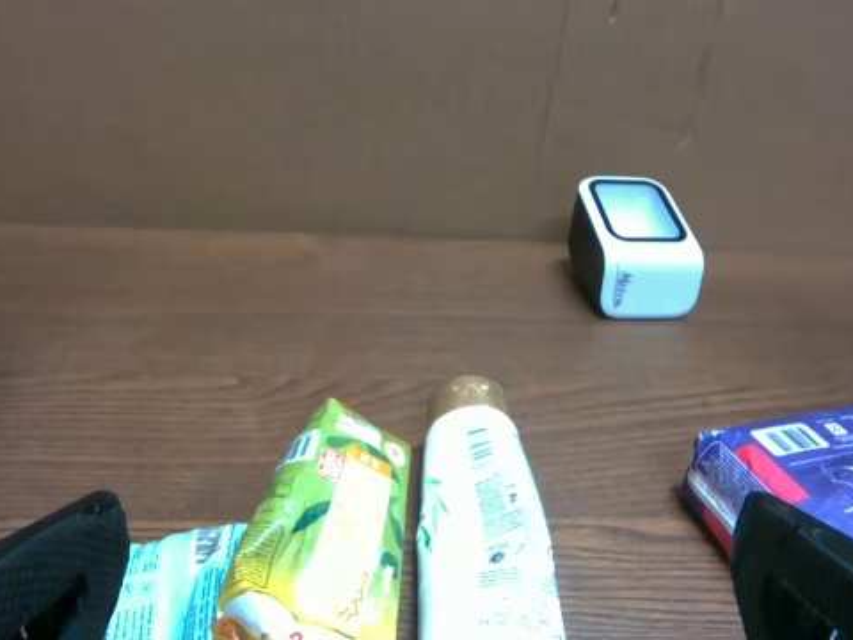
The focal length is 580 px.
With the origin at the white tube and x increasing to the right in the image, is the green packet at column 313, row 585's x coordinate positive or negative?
negative

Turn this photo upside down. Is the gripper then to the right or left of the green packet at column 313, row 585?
left

